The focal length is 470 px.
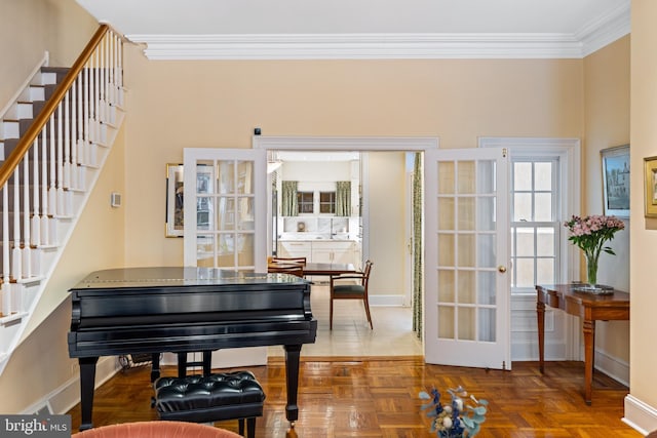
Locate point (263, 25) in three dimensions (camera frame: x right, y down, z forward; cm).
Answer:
(-59, -177, 424)

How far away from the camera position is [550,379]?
13.5ft

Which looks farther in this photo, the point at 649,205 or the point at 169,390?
the point at 649,205

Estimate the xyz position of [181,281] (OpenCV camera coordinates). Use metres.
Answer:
(-0.96, 0.41, 3.03)

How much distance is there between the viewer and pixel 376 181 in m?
7.35

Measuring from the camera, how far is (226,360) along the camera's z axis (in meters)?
4.41

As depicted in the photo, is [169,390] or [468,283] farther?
[468,283]

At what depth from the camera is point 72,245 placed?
3.33 meters

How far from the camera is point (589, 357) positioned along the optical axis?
140 inches

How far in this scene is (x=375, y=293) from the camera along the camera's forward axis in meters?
7.43

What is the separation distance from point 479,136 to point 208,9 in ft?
9.06

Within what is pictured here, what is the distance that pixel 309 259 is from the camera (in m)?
9.99

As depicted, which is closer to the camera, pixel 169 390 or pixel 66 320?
pixel 169 390

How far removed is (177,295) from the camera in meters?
2.86

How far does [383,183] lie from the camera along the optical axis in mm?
7359

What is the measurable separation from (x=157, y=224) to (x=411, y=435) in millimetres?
3005

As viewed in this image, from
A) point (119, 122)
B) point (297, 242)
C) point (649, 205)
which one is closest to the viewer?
point (649, 205)

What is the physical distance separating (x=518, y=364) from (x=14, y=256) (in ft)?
14.0

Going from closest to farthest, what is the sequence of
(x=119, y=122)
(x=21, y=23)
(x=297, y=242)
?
(x=21, y=23) < (x=119, y=122) < (x=297, y=242)

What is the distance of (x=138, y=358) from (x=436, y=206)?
3164 mm

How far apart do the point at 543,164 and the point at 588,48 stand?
1148 millimetres

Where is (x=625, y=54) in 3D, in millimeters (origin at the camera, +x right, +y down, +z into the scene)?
(2522, -1394, 3949)

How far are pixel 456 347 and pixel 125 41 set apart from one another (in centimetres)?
422
